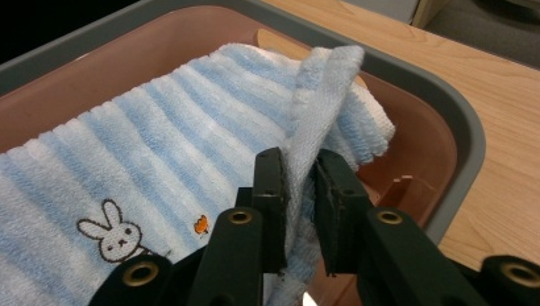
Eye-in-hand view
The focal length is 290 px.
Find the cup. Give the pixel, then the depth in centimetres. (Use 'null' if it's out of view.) null
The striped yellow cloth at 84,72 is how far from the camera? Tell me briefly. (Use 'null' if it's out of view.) null
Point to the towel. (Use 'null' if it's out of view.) 191,115
